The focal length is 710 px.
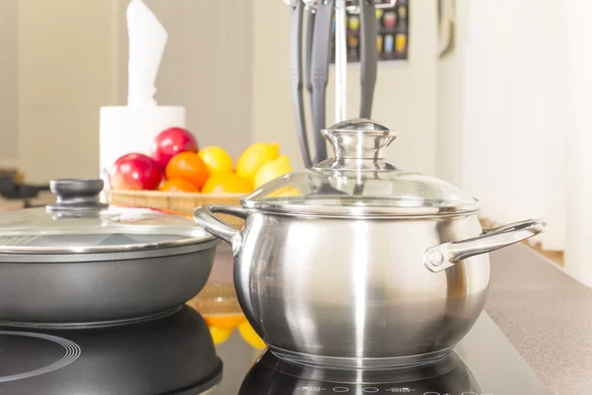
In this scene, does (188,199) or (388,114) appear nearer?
(188,199)

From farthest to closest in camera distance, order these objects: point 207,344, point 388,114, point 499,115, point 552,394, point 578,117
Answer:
point 388,114
point 499,115
point 578,117
point 207,344
point 552,394

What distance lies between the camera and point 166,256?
0.61 metres

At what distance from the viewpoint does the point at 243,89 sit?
4.62 m

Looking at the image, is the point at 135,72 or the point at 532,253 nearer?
the point at 532,253

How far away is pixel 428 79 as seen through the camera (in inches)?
174

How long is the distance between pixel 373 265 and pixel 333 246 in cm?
3

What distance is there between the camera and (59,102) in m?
4.68

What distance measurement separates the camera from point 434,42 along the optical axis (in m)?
4.40

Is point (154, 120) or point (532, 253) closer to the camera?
point (532, 253)

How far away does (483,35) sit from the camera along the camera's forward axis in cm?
316

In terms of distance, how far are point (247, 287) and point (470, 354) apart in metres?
0.19

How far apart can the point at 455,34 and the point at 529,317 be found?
137 inches

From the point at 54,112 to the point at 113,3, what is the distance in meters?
0.81

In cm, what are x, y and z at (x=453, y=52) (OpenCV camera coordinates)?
(89, -81, 402)

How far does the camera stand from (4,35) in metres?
4.39

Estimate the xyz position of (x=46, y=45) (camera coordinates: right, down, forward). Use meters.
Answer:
(-1.60, -0.97, 4.58)

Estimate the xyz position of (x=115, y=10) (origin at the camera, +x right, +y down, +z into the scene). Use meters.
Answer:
(-1.15, -1.19, 4.54)

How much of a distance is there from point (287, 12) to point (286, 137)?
0.78m

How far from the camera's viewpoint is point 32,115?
4.66 metres

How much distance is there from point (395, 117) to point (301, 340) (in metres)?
4.02

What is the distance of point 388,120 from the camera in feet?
14.5

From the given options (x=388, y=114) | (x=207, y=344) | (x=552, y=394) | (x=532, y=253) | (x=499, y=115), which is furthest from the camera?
(x=388, y=114)
